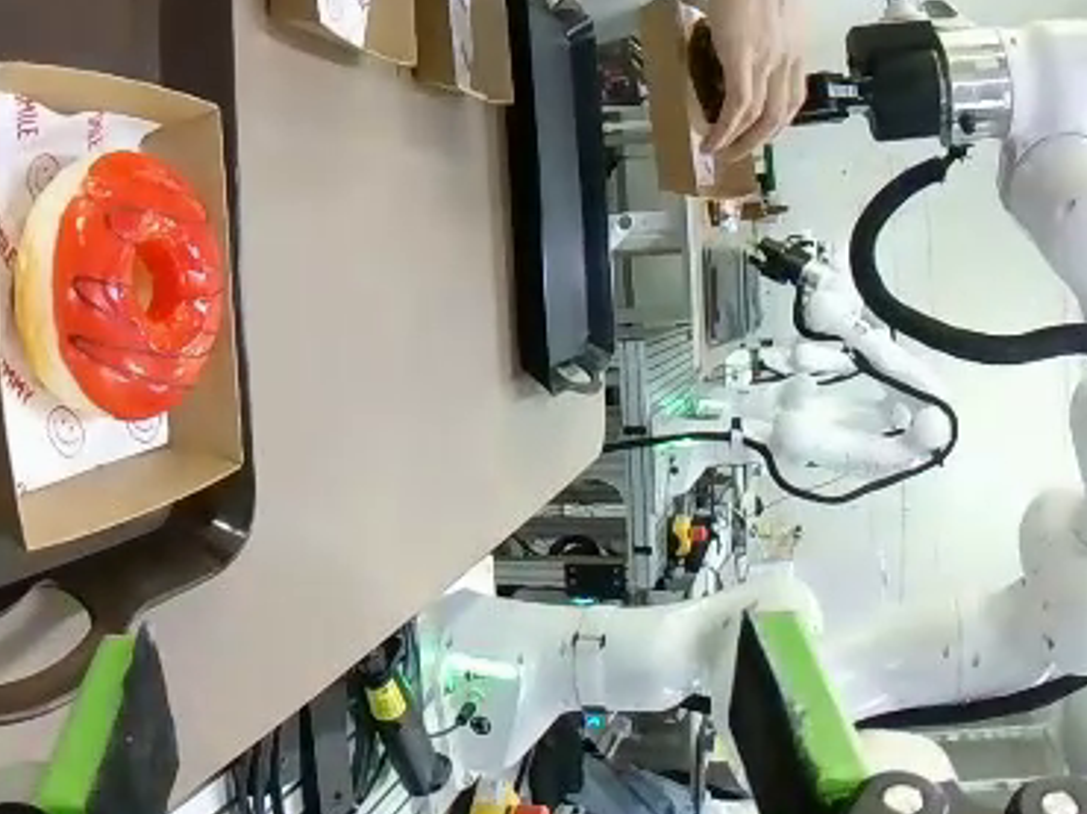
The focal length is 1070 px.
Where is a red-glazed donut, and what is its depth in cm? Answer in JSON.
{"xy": [136, 280], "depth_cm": 36.0}
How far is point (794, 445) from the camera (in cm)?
257.4
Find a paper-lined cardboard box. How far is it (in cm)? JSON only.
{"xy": [445, 36], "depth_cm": 69.0}
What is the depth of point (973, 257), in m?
4.290
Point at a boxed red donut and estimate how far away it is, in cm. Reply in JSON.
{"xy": [83, 177], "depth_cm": 33.1}
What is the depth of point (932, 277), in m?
4.395
